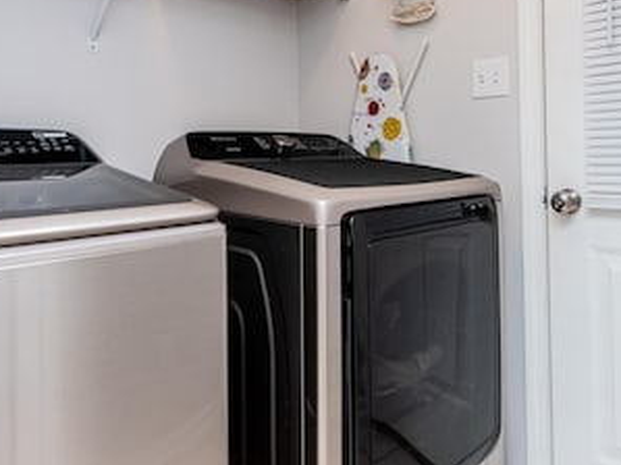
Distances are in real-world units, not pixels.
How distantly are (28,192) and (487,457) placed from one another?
1.32m

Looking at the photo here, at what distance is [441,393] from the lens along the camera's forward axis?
1397mm

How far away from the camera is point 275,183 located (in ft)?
3.94

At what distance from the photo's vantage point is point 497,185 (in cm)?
150

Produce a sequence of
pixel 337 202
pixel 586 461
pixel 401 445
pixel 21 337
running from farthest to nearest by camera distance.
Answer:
pixel 586 461 → pixel 401 445 → pixel 337 202 → pixel 21 337

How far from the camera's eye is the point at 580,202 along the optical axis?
1.44 metres

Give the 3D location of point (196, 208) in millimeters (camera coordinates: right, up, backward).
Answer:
(-209, 50, -1027)

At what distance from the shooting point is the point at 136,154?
1766 mm

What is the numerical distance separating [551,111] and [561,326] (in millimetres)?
604

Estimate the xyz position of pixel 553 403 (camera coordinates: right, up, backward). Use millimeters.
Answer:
(693, -474, -1588)

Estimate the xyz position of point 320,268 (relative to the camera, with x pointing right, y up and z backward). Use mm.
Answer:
(24, -65, -1090)

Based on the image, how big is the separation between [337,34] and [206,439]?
4.96 ft

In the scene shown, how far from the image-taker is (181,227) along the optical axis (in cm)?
99

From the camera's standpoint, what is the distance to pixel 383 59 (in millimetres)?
1833

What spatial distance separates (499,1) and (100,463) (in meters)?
1.49

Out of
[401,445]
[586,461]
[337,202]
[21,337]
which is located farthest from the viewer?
[586,461]

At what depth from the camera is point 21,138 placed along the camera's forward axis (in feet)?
4.54

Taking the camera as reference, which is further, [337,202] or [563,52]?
[563,52]

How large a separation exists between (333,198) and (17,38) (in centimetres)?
107

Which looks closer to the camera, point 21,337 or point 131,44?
point 21,337

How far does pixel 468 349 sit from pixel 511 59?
82 cm

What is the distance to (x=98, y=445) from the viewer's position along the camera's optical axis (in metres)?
0.91
